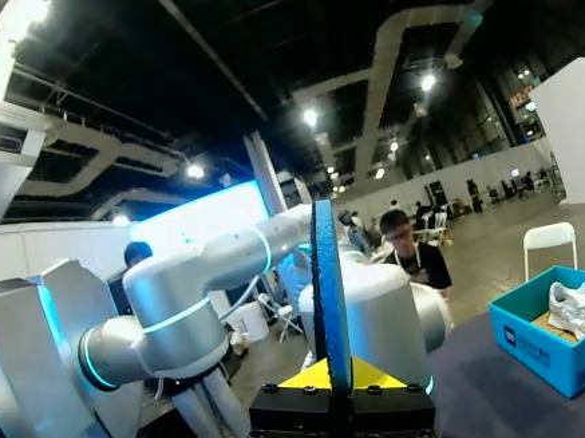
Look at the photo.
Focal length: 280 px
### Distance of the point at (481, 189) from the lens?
About 632.8 centimeters from the camera.

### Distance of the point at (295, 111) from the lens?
About 645.0 centimeters from the camera.

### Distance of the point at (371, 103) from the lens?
About 656.1 centimeters from the camera.

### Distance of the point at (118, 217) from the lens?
About 550.5 centimeters from the camera.

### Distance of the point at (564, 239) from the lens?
About 123.5 centimeters from the camera.

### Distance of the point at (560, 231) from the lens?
About 126.3 centimeters from the camera.

